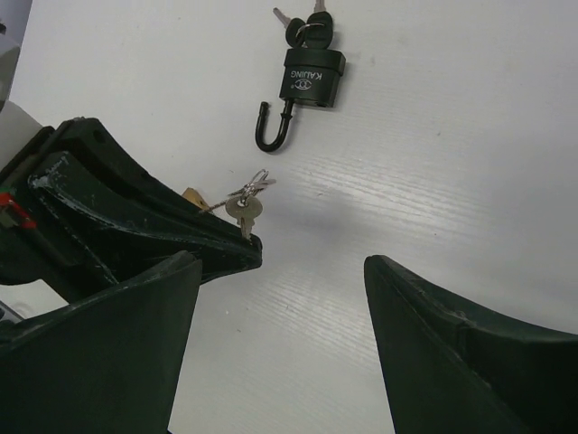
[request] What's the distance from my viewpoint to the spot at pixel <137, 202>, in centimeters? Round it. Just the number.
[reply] 19
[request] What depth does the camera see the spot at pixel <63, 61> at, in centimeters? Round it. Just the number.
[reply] 55
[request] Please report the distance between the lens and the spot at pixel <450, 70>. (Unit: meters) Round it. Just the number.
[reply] 0.30
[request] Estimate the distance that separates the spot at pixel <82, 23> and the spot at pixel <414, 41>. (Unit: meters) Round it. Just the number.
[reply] 0.50
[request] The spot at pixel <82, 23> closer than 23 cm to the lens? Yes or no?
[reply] No.
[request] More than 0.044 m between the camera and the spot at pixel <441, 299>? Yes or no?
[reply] Yes.
